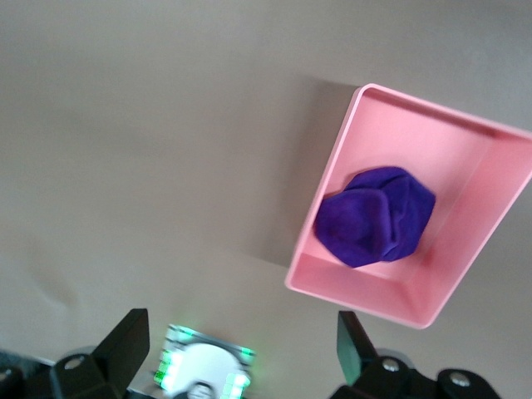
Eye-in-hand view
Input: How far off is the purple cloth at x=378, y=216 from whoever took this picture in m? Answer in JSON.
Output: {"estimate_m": 0.502}
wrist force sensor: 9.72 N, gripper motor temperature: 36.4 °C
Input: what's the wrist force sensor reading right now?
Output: 9.72 N
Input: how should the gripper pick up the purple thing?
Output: pinch a fold and lift gently
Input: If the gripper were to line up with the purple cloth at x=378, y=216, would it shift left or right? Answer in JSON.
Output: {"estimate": "right"}
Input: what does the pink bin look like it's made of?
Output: smooth plastic
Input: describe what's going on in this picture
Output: a crumpled purple cloth sits inside a pink bin on a plain greyish surface. two dark gripper fingers come in from the bottom edge, and between them is a white rounded object with glowing green lights.
